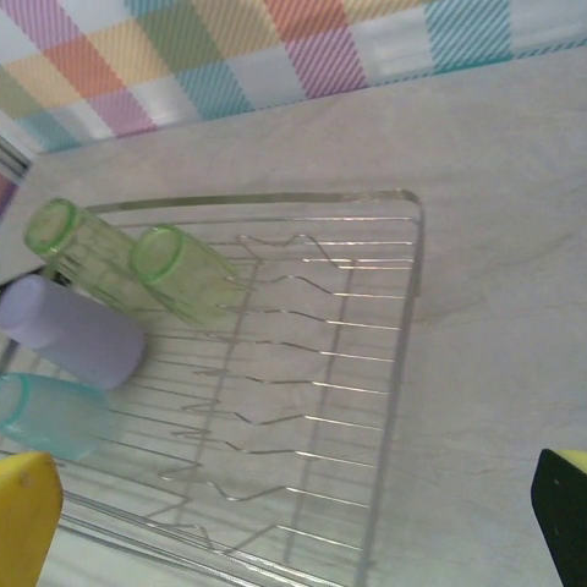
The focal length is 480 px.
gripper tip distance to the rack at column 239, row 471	38 cm.
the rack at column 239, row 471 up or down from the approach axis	Down.
